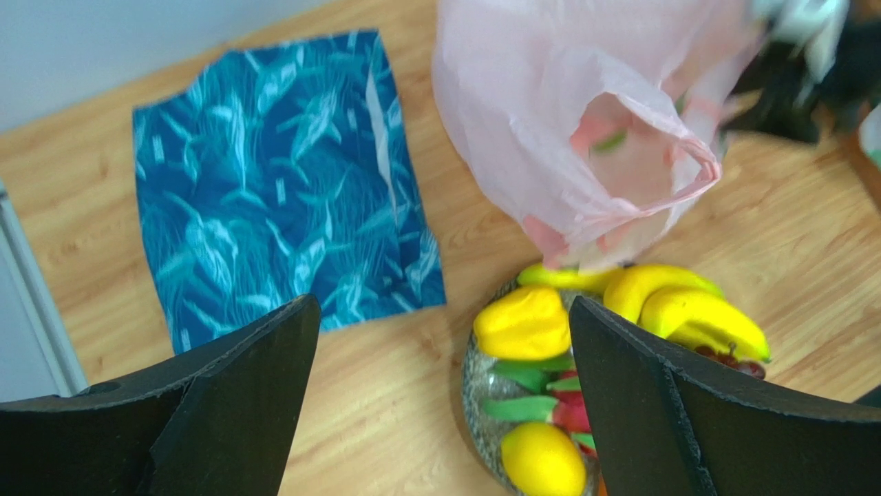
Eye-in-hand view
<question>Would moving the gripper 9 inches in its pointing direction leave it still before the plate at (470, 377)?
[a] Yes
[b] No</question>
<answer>b</answer>
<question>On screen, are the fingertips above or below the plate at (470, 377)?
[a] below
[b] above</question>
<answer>b</answer>
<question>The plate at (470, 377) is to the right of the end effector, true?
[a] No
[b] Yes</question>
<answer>b</answer>
